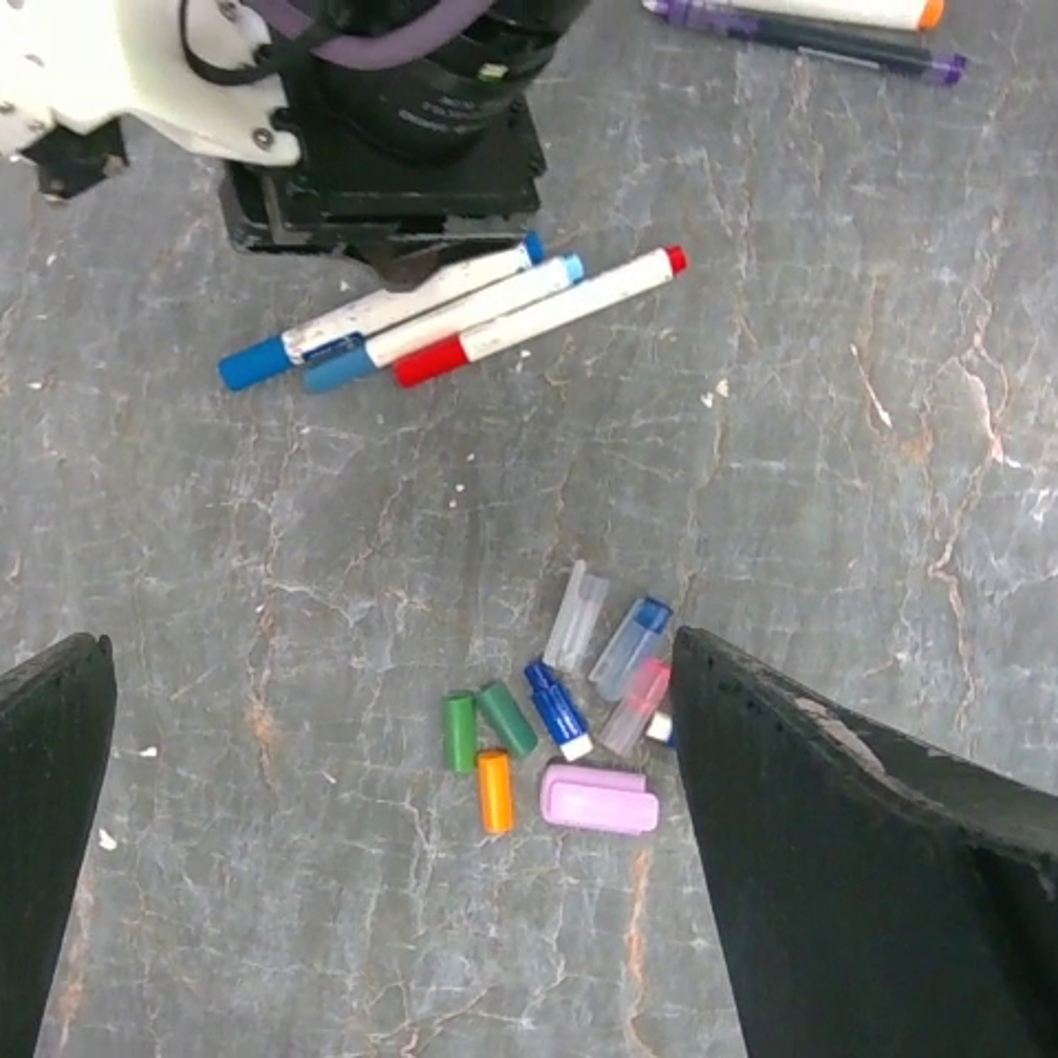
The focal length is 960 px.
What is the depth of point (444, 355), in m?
0.390
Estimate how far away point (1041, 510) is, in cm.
34.4
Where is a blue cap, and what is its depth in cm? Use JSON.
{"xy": [349, 364], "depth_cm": 39.8}
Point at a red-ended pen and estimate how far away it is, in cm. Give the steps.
Position in the image: (649, 270)
Edges: (398, 377), (685, 256)
Span in pixels = sqrt((685 - 398)^2 + (377 - 256)^2) = 311 px
True span ≈ 12.2 cm
Distance = focal length * true span / span in pixels = 960 * 12.2 / 311 = 37.7 cm
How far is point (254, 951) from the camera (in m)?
0.418
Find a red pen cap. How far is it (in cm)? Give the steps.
Position in the image: (441, 358)
Edges: (395, 376), (463, 348)
Span in pixels = sqrt((463 - 395)^2 + (376 - 348)^2) = 74 px
True span ≈ 3.0 cm
Distance = focal length * true span / span in pixels = 960 * 3.0 / 74 = 38.9 cm
